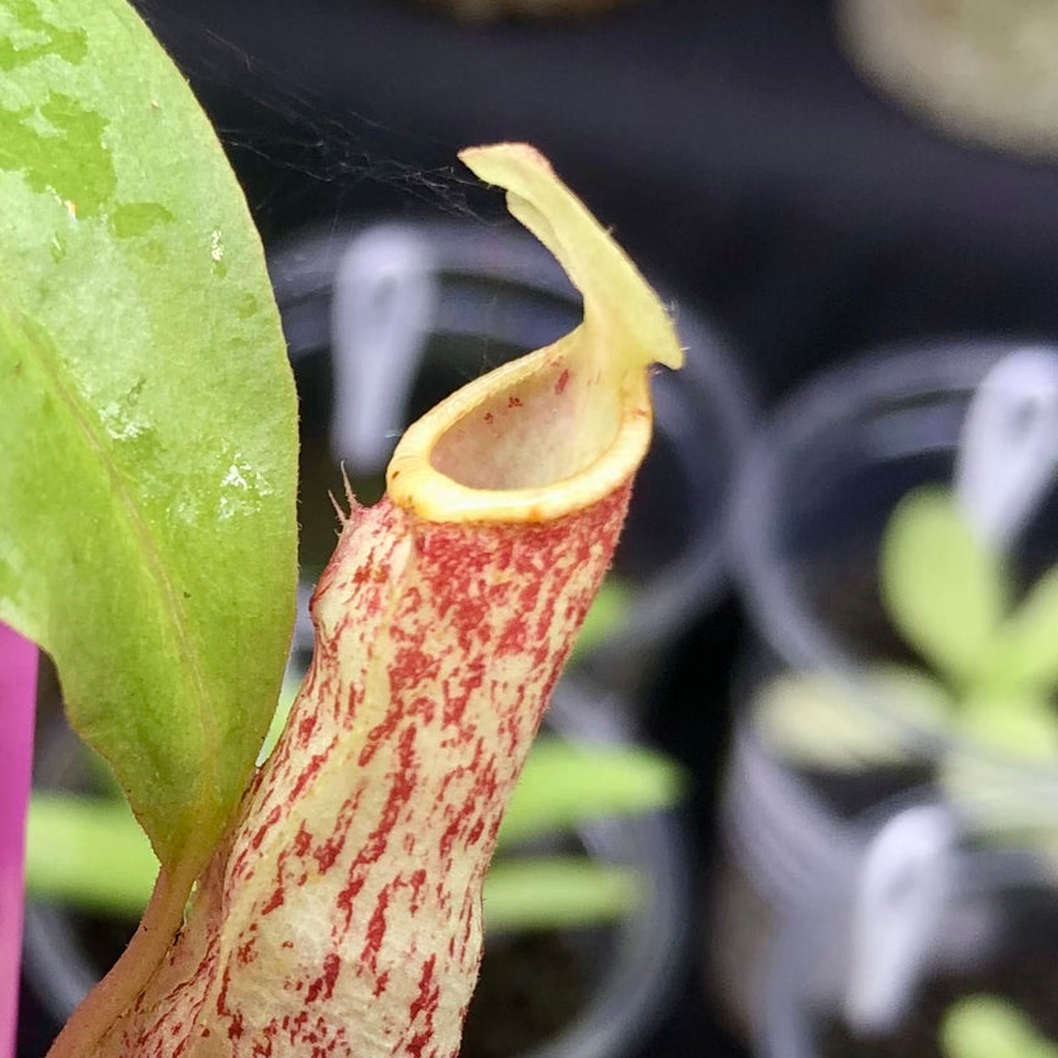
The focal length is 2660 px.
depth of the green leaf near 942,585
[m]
0.471 m
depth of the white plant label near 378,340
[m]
0.428 m
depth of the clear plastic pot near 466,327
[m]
0.493 m
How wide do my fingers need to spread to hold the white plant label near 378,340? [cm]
1.5 cm
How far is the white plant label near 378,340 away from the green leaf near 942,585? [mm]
114 mm
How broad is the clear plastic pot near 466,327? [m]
0.094 m
